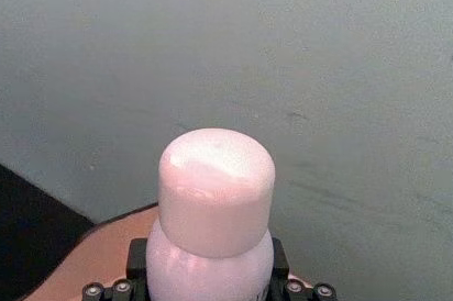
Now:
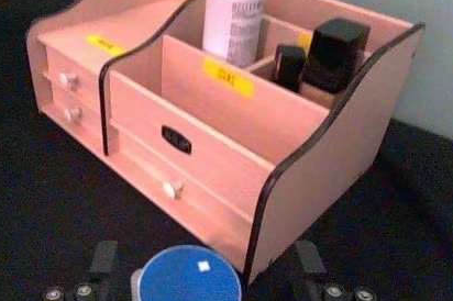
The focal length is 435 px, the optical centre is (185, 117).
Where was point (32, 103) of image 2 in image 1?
out of view
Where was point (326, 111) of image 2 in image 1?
out of view
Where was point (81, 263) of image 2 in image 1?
out of view
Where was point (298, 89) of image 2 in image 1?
out of view
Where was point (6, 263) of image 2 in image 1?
out of view
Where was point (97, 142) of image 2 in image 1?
out of view
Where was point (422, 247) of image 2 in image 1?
out of view
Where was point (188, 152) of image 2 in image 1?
out of view
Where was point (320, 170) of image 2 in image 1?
out of view
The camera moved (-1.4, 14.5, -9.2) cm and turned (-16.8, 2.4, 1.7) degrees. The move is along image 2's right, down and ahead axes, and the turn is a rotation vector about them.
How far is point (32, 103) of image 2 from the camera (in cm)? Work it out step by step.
In image 1: out of view, so can't triangulate
Estimated depth ≈ 46.0 cm
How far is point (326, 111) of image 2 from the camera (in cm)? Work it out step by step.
In image 1: out of view, so can't triangulate
Estimated depth ≈ 27.7 cm
